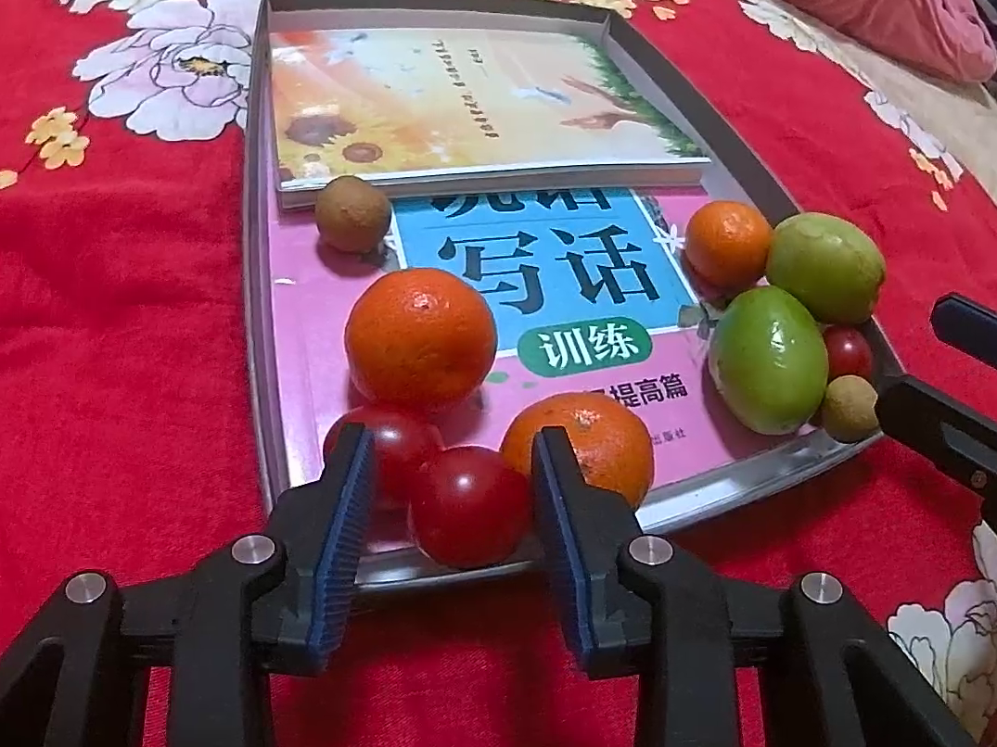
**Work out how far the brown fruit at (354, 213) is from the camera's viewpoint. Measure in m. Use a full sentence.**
From the viewpoint of this photo, the brown fruit at (354, 213) is 0.187 meters away.

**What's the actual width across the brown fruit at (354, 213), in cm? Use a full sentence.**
The breadth of the brown fruit at (354, 213) is about 2.6 centimeters.

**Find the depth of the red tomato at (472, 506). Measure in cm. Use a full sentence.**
The distance between the lens and the red tomato at (472, 506) is 11.2 centimeters.

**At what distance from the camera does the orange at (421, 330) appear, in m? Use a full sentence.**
Along the camera's viewing axis, the orange at (421, 330) is 0.144 meters out.

